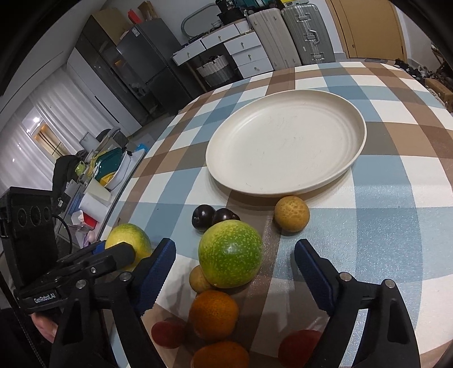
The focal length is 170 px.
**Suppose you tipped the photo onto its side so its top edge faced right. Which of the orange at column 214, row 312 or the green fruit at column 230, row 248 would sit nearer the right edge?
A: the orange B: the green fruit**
B

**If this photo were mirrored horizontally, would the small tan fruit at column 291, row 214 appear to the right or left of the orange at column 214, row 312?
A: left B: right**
A

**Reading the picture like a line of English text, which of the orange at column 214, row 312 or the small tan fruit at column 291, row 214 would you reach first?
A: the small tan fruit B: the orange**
B

